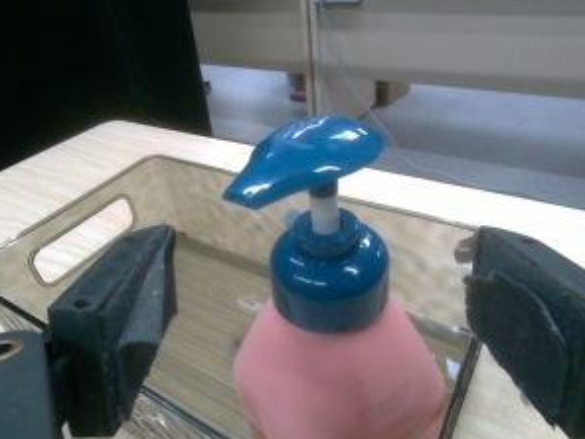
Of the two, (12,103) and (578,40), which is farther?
(578,40)

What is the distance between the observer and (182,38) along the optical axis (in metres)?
1.251

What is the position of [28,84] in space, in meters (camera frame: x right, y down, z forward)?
(-0.698, -0.358, 1.114)

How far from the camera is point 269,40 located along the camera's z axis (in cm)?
170.8

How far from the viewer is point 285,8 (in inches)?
62.73

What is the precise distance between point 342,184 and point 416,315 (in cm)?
17.8

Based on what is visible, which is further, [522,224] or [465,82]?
[465,82]

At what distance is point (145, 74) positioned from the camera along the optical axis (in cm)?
141.1

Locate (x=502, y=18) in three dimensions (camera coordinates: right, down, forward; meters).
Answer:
(0.615, -0.586, 1.264)

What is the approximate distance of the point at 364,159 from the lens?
10.1cm

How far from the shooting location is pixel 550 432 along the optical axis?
0.213m

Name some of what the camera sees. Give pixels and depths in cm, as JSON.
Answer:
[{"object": "bin", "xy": [190, 194], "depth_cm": 33.7}, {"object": "pump bottle", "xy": [342, 380], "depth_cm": 12.9}]

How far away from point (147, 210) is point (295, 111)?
1957mm

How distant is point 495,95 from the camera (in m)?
2.150

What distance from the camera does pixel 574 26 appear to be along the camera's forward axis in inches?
47.06

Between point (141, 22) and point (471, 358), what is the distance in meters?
1.414

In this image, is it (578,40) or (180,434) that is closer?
(180,434)

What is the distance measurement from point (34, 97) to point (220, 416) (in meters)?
1.199
